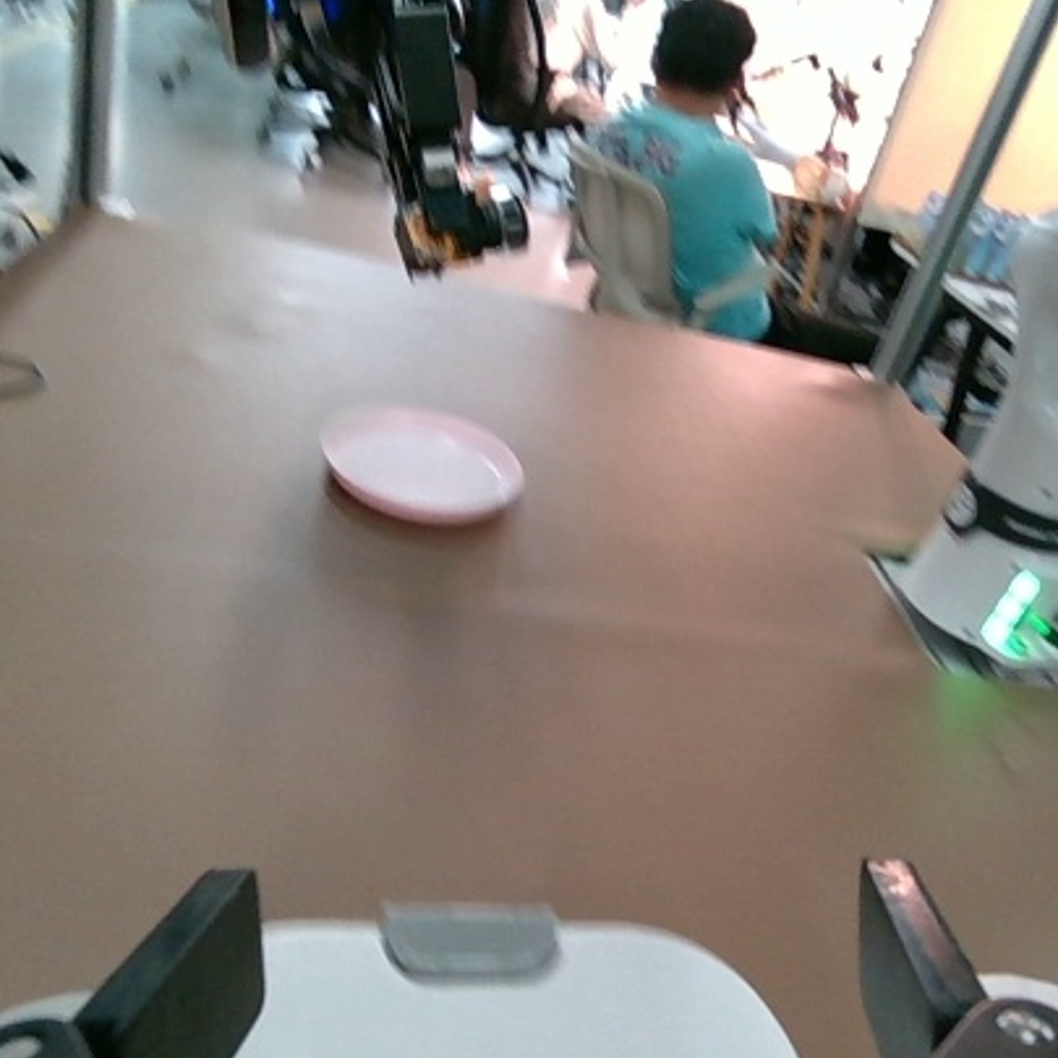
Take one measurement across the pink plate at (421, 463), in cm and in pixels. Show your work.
Real size ≈ 19.2 cm
Opposite edges: (322, 449), (523, 482)
Apparent size = sqrt((523 - 322)^2 + (482 - 449)^2) = 204 px
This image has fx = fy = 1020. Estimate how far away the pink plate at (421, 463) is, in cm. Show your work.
Depth = focal length * real size / apparent size = 1020 * 19.2 / 204 = 96.0 cm
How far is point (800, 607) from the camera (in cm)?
96.4
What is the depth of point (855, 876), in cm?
67.5
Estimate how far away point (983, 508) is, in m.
0.961
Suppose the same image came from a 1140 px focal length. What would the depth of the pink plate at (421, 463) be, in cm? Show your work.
Depth = focal length * real size / apparent size = 1140 * 19.2 / 204 = 107.3 cm
